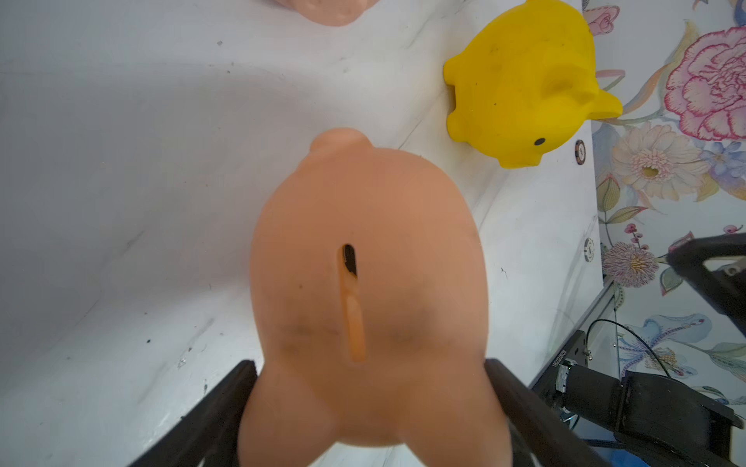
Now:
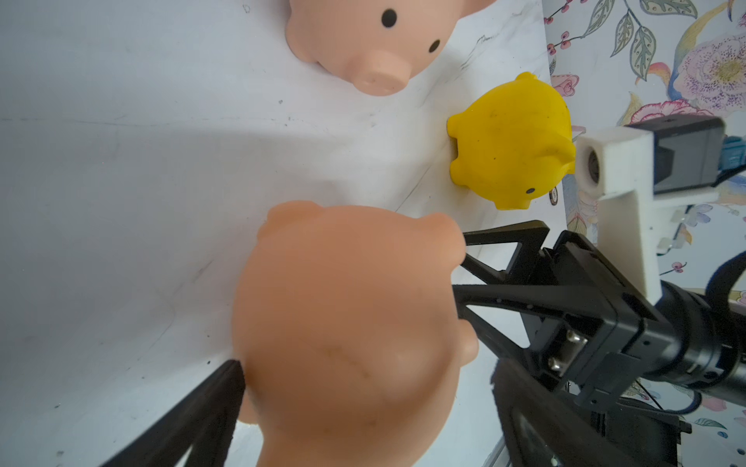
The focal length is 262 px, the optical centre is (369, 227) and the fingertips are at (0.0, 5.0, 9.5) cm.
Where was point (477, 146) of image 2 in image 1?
[475, 91]
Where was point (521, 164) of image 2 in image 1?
[527, 108]
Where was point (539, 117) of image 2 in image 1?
[550, 46]
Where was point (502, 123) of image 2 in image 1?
[505, 58]
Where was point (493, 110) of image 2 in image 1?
[494, 43]
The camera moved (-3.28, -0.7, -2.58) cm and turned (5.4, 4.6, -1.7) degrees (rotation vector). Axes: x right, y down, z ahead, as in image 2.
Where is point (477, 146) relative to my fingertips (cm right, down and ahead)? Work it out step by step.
In image 1: (475, 91)
Lens distortion: small
Corrected for the turn = (475, 91) rotated by (-5.4, -4.6, 1.7) degrees = (451, 127)
Disparity in x = 451 - 477 = -26 px
Pixels from centre = 451 - 369 = 82 px
Depth = (focal length * move right - pixels from centre * move ahead) / disparity = (262 * (-3.28) - 82 * (-2.58)) / (-26) = (-859.36 - (-211.56)) / (-26) = -647.8 / (-26) = 24.9 cm
Right of the camera: about 10.2 cm
Down from the camera: about -7.2 cm
From the fingertips = (right, down, depth) - fingertips = (10.2, -7.2, 24.9) - (0.0, 5.0, 9.5) = (10.2, -12.2, 15.4) cm
Is that point where the fingertips would close? no
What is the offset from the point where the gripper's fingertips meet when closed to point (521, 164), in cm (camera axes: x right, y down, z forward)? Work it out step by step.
In image 1: (527, 108)
Lens distortion: small
Corrected for the turn = (527, 108) rotated by (-5.4, -4.6, 1.7) degrees = (497, 145)
Disparity in x = 497 - 521 = -24 px
Pixels from centre = 497 - 369 = 128 px
Depth = (focal length * move right - pixels from centre * move ahead) / disparity = (262 * (-3.28) - 128 * (-2.58)) / (-24) = (-859.36 - (-330.24)) / (-24) = -529.12 / (-24) = 22.0 cm
Right of the camera: about 12.8 cm
Down from the camera: about -5.0 cm
From the fingertips = (right, down, depth) - fingertips = (12.8, -5.0, 22.0) - (0.0, 5.0, 9.5) = (12.8, -10.0, 12.5) cm
Is that point where the fingertips would close? no
